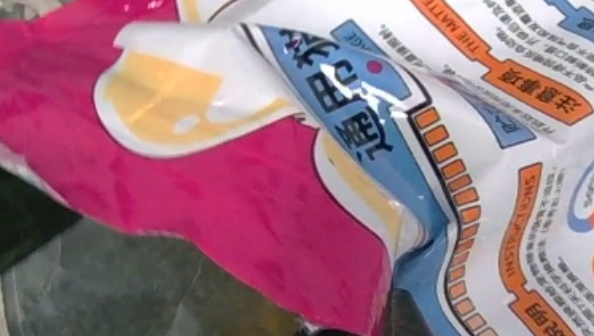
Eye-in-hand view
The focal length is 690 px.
The depth at the spot at <99, 46> is 0.159 meters.
Seen from the camera, the spot at <31, 191> lies at a depth of 0.160 meters.
The distance from the camera to the spot at <174, 64> is 0.151 meters.
